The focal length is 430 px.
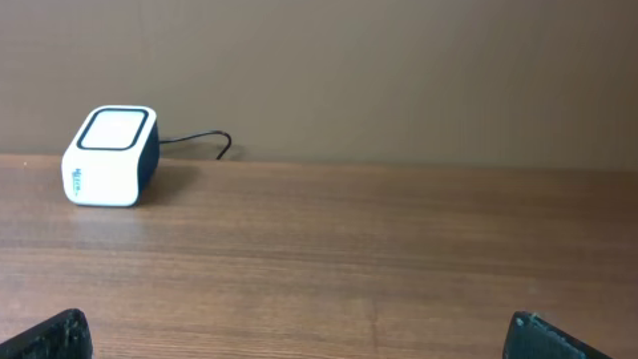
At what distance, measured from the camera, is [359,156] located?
64.8 centimetres

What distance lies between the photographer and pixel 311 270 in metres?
0.412

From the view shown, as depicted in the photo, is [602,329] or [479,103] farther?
[479,103]

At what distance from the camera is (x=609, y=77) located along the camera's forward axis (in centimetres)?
60.5

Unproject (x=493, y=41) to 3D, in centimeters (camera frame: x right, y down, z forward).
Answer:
(23.2, -18.3, 58.0)

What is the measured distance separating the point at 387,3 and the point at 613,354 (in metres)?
0.442

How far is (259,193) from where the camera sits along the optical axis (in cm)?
54.6

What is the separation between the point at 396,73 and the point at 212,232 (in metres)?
0.329

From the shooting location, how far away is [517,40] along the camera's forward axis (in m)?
0.580

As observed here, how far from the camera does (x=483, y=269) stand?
43.0cm

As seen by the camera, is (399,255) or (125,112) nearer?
(399,255)

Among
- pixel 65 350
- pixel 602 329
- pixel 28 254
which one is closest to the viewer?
pixel 65 350

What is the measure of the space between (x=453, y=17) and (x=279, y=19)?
0.227 meters

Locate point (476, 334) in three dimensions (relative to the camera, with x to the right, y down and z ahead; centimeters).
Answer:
(12.5, 12.3, 35.1)

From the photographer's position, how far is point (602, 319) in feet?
1.232

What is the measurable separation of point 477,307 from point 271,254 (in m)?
0.194

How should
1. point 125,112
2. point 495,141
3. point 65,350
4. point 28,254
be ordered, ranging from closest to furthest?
point 65,350, point 28,254, point 125,112, point 495,141

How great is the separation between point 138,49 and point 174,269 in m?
0.332

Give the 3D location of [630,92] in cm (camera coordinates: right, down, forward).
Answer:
(43.3, -12.1, 61.4)

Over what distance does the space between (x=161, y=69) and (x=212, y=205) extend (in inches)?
8.58

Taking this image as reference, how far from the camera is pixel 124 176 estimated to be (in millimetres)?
480

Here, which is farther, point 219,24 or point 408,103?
point 408,103

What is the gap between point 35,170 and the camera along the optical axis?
1.883 feet
